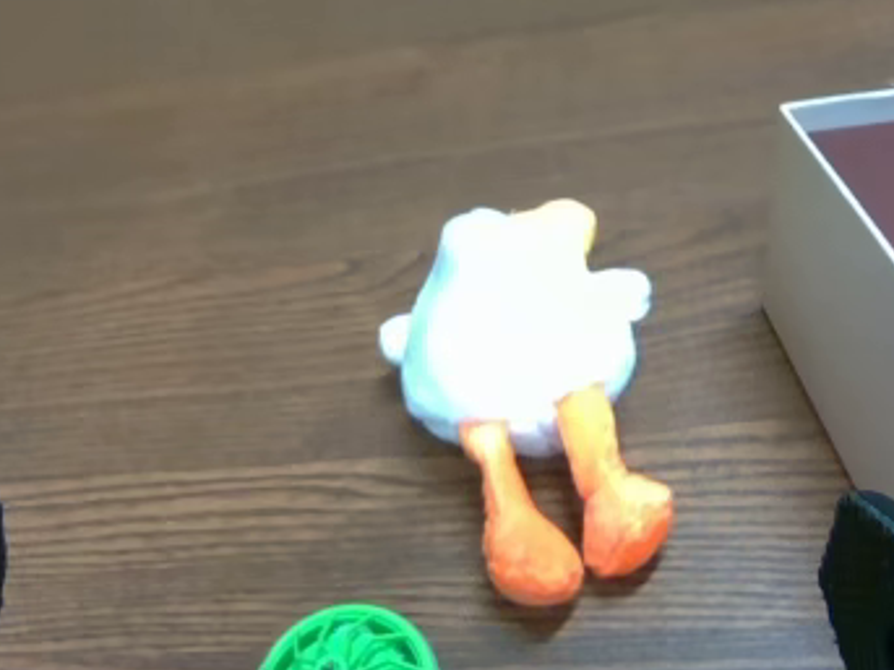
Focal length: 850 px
Q: distance from fingertips to the green ridged plastic wheel? Use a full sentence.
A: The gap between the jaw tips and the green ridged plastic wheel is about 15.4 centimeters.
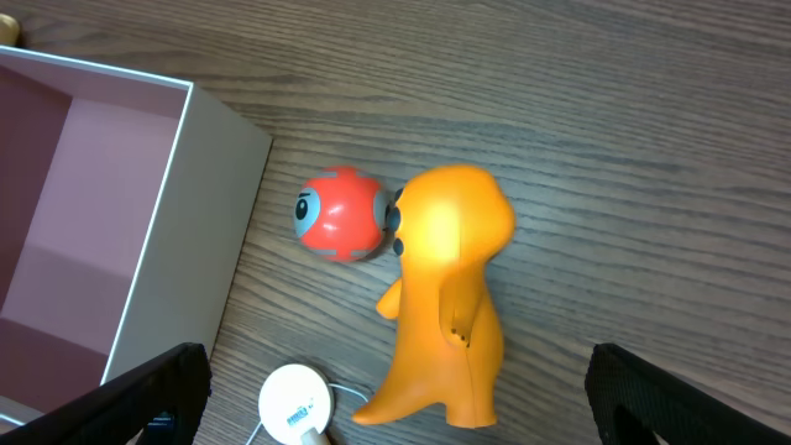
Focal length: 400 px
Q: distance from fingertips to the red ball? Use a full sentence.
A: The gap between the jaw tips and the red ball is about 14.1 centimeters.
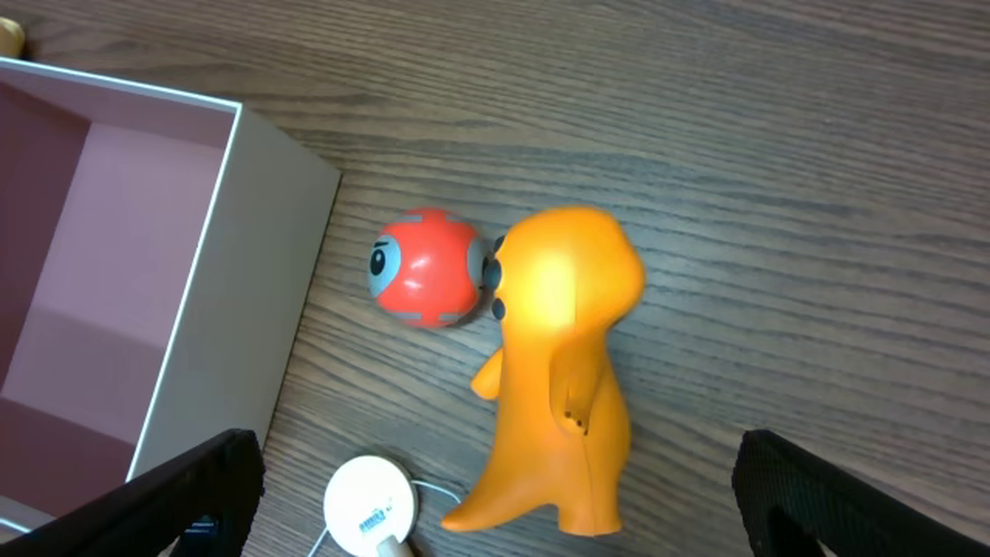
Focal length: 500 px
Q: distance from fingertips to the painted eye at (387, 254)? Use a full sentence.
A: The gap between the jaw tips and the painted eye at (387, 254) is about 14.8 centimeters.
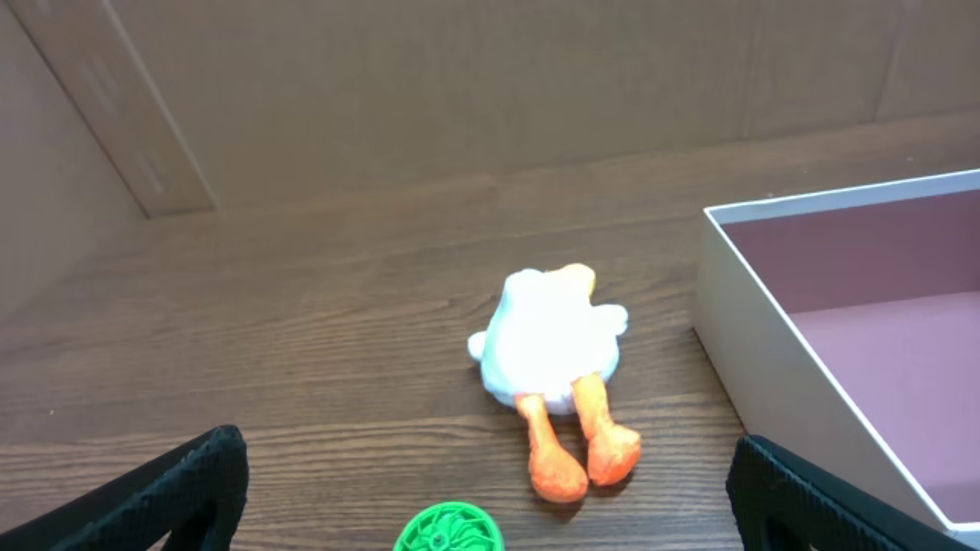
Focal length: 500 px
Q: distance from fingertips to the green ridged plastic wheel? Use a full sentence.
A: The gap between the jaw tips and the green ridged plastic wheel is about 15.3 centimeters.
